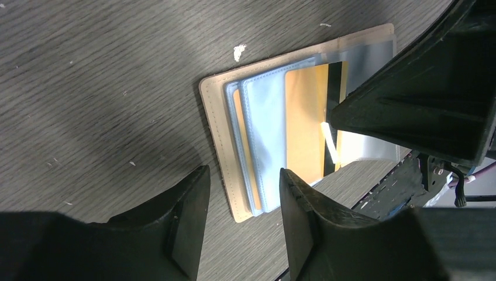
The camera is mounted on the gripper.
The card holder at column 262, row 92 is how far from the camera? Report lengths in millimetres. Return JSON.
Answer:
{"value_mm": 150}
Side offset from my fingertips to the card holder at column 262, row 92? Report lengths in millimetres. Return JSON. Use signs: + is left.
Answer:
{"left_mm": -12}
